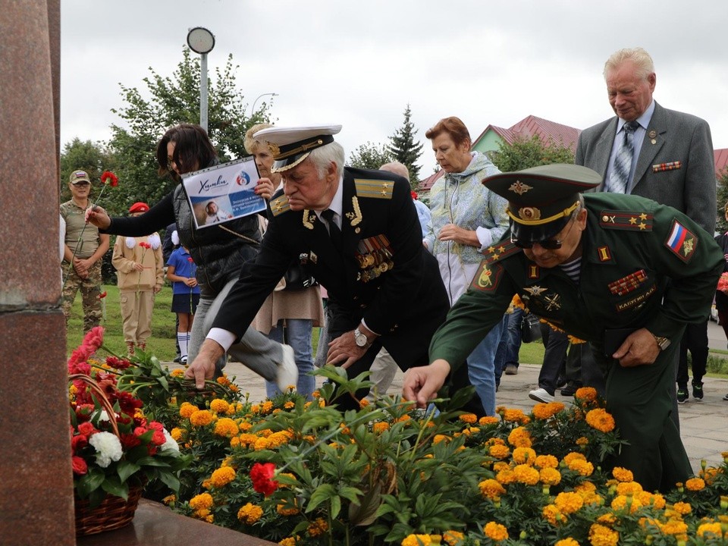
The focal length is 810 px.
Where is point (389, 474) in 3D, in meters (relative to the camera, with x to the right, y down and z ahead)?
(0.08, 0.65, 2.60)

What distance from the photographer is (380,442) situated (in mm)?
2668

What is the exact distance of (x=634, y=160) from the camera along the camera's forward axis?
4473 mm

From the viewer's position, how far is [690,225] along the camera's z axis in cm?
325

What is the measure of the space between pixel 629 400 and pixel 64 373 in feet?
7.25

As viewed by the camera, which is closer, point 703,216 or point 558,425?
point 558,425

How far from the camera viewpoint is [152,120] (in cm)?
2348

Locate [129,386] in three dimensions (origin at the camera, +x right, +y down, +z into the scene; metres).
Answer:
(-1.10, 0.53, 3.79)

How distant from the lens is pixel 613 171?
15.0 ft

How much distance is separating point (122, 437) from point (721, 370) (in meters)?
11.6

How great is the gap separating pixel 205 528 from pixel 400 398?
839 millimetres

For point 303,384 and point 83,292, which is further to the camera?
point 83,292

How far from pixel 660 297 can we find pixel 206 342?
6.65 feet

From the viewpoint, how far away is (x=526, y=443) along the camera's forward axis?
3.07 metres

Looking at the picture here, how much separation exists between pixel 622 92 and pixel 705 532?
108 inches

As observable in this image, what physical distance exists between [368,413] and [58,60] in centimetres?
150

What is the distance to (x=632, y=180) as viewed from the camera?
14.5ft

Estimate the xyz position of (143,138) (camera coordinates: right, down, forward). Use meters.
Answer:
(-6.36, -3.89, 23.28)

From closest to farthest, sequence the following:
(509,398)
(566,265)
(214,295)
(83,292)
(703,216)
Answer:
1. (566,265)
2. (703,216)
3. (214,295)
4. (509,398)
5. (83,292)

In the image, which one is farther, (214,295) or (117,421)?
(214,295)

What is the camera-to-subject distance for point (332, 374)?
8.27ft

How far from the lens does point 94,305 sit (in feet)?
32.6

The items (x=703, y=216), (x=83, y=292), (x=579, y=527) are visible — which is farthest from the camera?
(x=83, y=292)
